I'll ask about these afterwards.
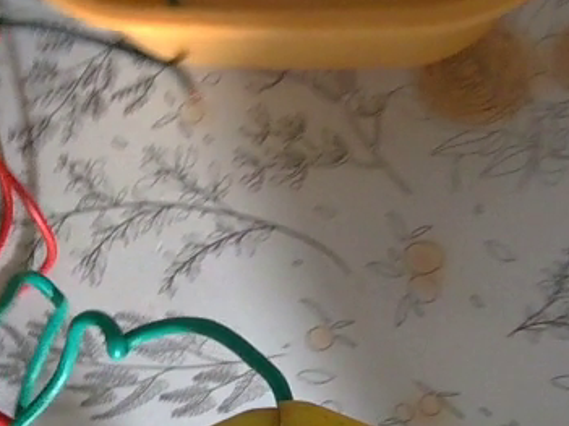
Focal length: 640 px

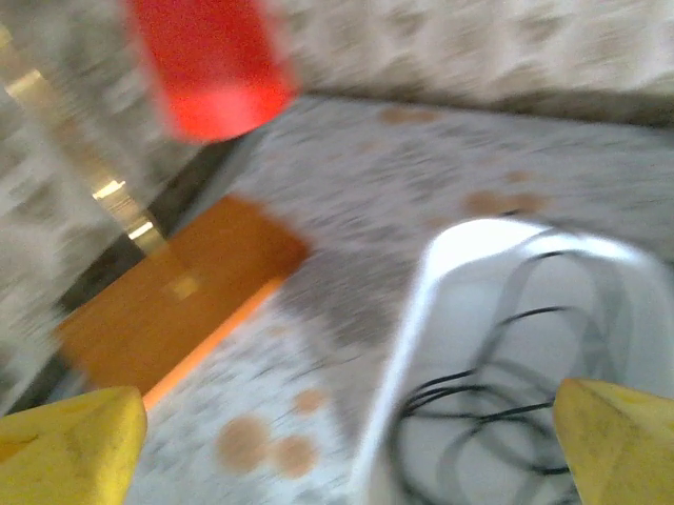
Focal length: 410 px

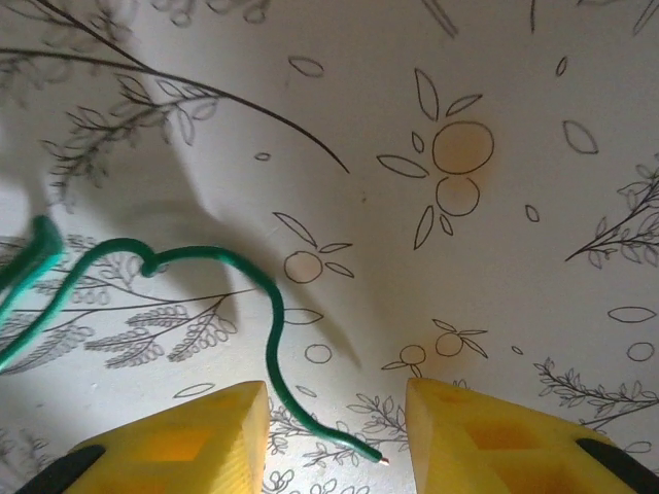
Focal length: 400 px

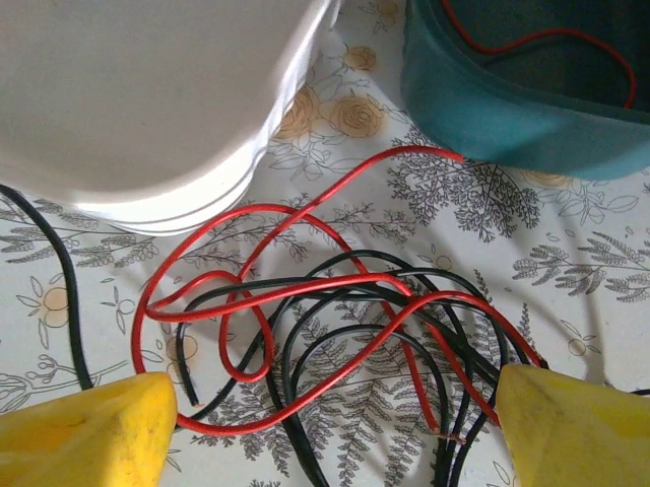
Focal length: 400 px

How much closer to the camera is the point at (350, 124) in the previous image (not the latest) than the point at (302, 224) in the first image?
5 inches
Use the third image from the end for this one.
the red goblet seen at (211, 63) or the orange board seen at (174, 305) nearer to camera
the red goblet
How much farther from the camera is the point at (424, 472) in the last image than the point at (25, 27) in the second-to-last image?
3 inches
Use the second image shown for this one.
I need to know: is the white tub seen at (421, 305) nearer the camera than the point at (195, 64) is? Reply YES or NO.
NO
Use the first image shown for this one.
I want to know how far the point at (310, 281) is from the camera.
about 8 inches
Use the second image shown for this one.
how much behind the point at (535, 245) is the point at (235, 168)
about 7 inches
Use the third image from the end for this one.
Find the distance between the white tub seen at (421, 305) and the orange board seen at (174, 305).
about 8 inches
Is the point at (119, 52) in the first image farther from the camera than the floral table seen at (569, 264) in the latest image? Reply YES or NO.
YES
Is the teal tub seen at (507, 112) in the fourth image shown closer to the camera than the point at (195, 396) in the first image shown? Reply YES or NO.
YES
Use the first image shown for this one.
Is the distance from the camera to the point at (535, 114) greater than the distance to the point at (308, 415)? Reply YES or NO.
YES
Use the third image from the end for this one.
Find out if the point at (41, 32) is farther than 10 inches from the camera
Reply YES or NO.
YES
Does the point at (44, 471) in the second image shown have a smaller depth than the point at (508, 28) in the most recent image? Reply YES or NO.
YES
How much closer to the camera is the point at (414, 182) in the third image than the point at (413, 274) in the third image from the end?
11 inches
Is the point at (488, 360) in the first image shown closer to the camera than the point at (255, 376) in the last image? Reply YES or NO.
NO
